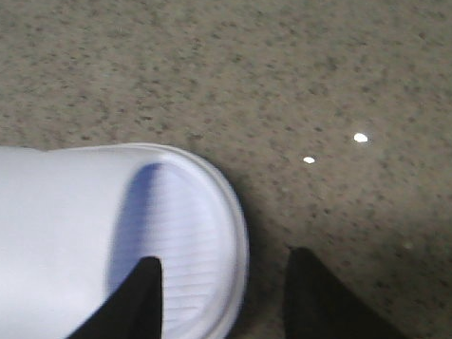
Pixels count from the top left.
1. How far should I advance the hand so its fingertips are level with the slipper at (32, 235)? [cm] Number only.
6.1
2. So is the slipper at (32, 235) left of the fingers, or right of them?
left
